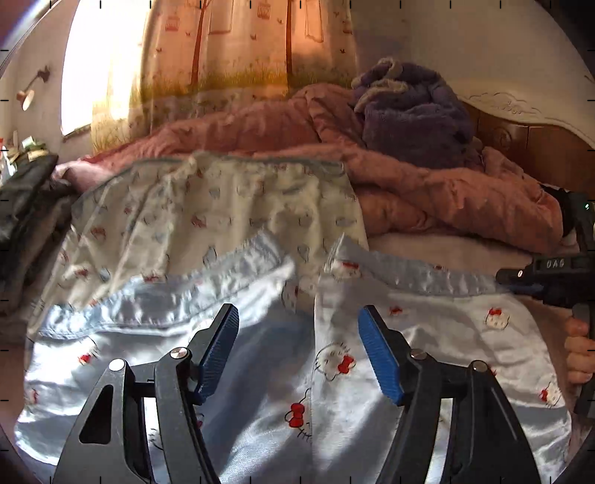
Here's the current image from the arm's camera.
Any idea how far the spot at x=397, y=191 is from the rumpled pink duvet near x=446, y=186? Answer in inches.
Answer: 3.7
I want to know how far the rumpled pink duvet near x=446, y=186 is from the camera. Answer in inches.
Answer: 12.6
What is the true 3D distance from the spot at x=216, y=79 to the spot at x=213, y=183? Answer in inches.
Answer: 37.5
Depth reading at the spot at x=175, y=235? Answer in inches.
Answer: 9.6
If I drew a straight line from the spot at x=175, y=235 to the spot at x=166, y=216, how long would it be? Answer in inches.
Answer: 1.4
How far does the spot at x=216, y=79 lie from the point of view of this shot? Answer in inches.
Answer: 33.1
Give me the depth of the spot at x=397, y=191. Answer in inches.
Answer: 13.5
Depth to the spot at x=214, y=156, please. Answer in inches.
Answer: 12.9
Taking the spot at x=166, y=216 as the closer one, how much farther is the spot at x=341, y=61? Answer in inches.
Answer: 27.4
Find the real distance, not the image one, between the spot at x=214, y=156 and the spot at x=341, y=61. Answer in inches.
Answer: 45.8
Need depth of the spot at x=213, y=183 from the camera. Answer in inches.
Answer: 11.7
